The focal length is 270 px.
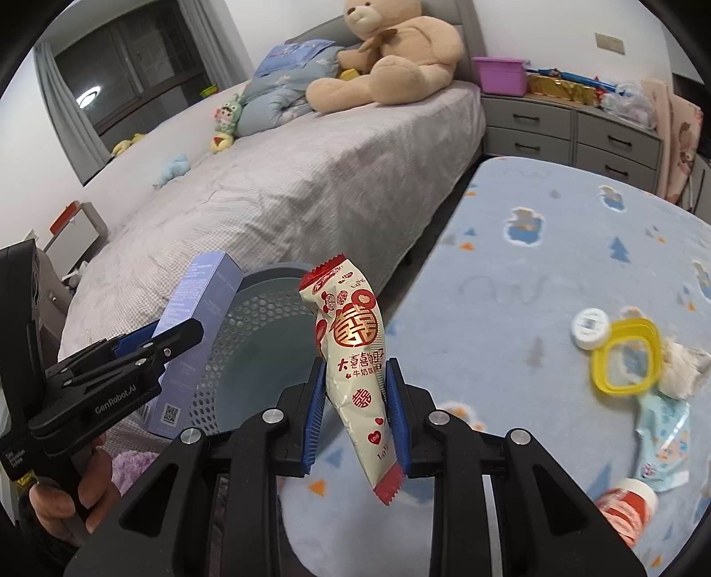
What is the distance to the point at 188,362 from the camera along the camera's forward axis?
15.9cm

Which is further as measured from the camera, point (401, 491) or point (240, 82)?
point (240, 82)

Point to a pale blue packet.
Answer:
[662, 439]

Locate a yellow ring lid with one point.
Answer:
[627,360]

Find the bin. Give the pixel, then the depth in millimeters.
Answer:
(266,337), 418 millimeters

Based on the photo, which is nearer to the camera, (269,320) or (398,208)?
(269,320)

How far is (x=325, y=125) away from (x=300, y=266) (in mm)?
648

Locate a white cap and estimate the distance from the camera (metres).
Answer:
(589, 327), 0.176 metres

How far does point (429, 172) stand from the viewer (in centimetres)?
77.1

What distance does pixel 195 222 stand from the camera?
480mm

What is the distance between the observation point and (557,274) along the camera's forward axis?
0.24 meters

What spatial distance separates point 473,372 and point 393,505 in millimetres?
128

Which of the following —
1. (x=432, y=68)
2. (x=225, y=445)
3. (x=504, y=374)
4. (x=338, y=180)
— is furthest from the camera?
(x=432, y=68)

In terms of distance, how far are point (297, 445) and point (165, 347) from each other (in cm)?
11.8

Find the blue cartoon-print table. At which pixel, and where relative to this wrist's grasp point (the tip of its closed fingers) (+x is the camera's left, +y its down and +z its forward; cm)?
(555,248), offset (-24.2, -9.6, 13.6)

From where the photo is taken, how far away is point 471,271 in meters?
0.28

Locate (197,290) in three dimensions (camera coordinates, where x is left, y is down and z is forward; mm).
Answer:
(119, -5, 180)

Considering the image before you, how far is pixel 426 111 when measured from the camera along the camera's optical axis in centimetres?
69.6

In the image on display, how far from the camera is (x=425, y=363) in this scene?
0.759ft

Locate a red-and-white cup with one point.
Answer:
(627, 506)

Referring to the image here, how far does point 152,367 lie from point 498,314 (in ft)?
0.91

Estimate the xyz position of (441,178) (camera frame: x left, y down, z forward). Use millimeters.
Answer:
(-291, -407, 838)

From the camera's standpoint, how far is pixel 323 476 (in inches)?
7.35
